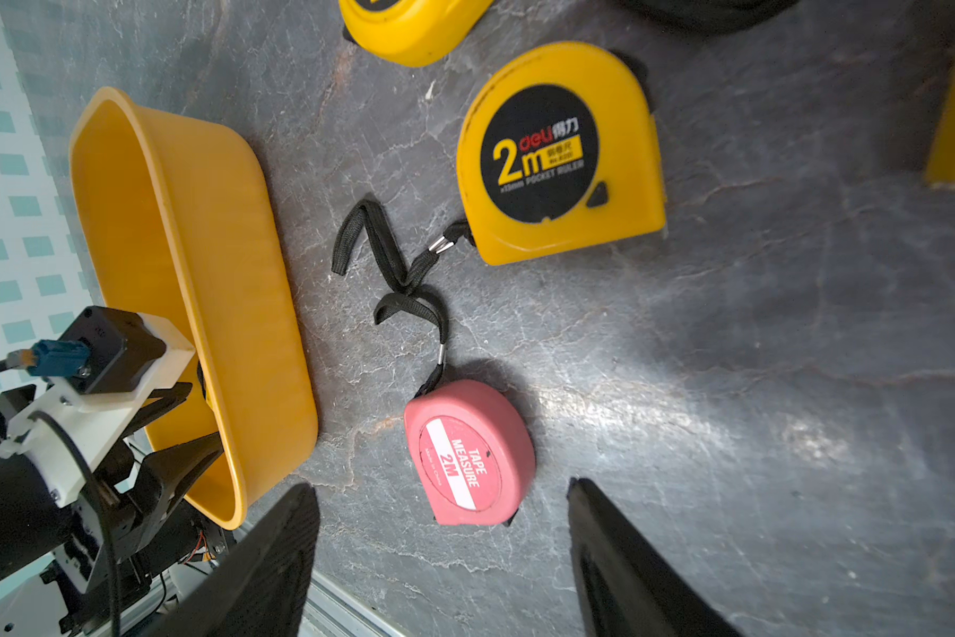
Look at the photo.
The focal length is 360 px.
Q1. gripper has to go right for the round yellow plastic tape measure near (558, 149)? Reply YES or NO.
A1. YES

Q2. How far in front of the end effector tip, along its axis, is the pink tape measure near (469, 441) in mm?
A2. 51 mm

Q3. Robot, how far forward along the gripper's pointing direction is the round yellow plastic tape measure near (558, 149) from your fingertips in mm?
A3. 46 mm

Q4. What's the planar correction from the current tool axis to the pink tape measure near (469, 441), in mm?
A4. right by 12 mm, down by 28 mm

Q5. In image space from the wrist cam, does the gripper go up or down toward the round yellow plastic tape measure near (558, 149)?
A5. up

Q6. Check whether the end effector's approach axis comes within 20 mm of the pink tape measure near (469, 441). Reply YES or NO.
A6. NO

